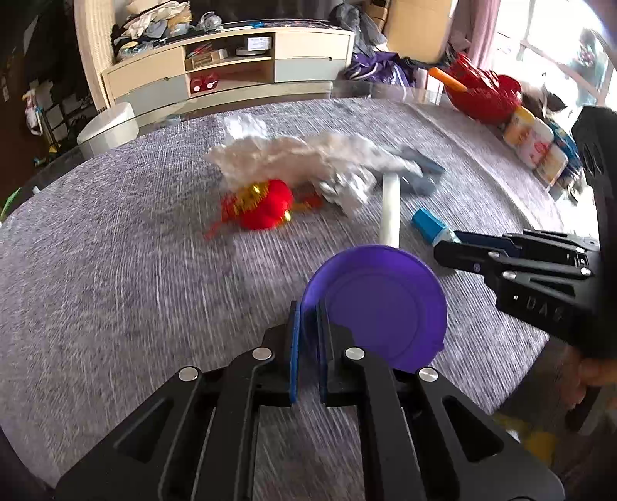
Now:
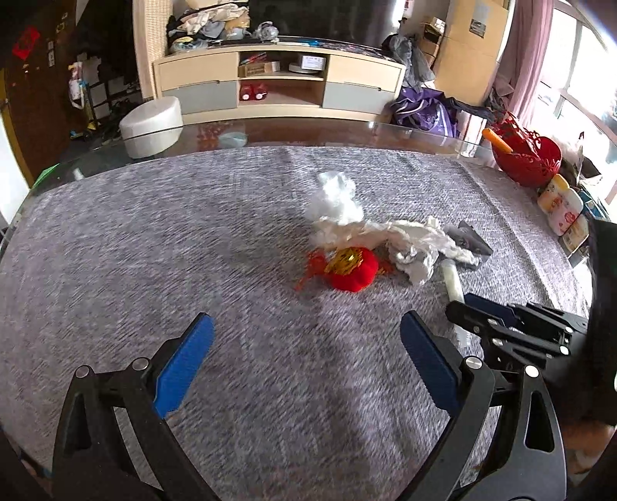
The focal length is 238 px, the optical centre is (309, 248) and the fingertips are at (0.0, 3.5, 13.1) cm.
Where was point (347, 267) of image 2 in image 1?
[253, 201]
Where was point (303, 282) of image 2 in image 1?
[215, 229]
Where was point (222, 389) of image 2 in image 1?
[142, 355]
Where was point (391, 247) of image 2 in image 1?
[314, 179]
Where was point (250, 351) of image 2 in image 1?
[165, 310]
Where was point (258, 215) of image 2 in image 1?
[180, 178]
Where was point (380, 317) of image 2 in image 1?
[308, 254]
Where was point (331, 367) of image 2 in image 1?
[248, 317]
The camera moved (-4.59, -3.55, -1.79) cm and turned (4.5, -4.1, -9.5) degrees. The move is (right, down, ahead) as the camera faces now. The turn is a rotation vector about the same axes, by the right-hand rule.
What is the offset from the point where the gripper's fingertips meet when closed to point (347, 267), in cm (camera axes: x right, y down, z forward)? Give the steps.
In image 1: (253, 201)
Lens distortion: small
With the camera's turn undone = (253, 201) rotated by (-4.5, 4.1, 9.5) degrees = (278, 214)
Shift in x = 278 − 347 = -69 px
Pixels from centre = 278 − 309 = -31 px
Depth = (focal length × move right − pixels from centre × move ahead) ÷ shift = (238 × (-4.59) − (-31) × (-1.79)) ÷ (-69) = (-1092.42 − 55.49) ÷ (-69) = -1147.91 ÷ (-69) = 16.6 cm
Right of the camera = (x − centre x) × depth ÷ focal length = (347 − 309) × 16.6 ÷ 238 = 2.7 cm
Down from the camera = (y − centre y) × depth ÷ focal length = (267 − 248) × 16.6 ÷ 238 = 1.3 cm
Offset = (right, down, depth) − fingertips = (2.7, 1.3, 16.6) − (0.0, 3.5, 13.1) = (2.7, -2.2, 3.5) cm
Would the fingertips close on that exact spot? no
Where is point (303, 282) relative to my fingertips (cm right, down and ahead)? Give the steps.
In image 1: (215, 229)
Lens distortion: small
With the camera's turn undone = (215, 229) rotated by (-4.5, 4.1, 9.5) degrees = (237, 234)
Shift in x = 237 − 303 = -66 px
Pixels from centre = 237 − 309 = -72 px
Depth = (focal length × move right − pixels from centre × move ahead) ÷ shift = (238 × (-4.59) − (-72) × (-1.79)) ÷ (-66) = (-1092.42 − 128.88) ÷ (-66) = -1221.3 ÷ (-66) = 18.5 cm
Right of the camera = (x − centre x) × depth ÷ focal length = (303 − 309) × 18.5 ÷ 238 = -0.5 cm
Down from the camera = (y − centre y) × depth ÷ focal length = (282 − 248) × 18.5 ÷ 238 = 2.6 cm
Offset = (right, down, depth) − fingertips = (-0.5, 2.6, 18.5) − (0.0, 3.5, 13.1) = (-0.5, -0.9, 5.4) cm
Would the fingertips close on that exact spot? no
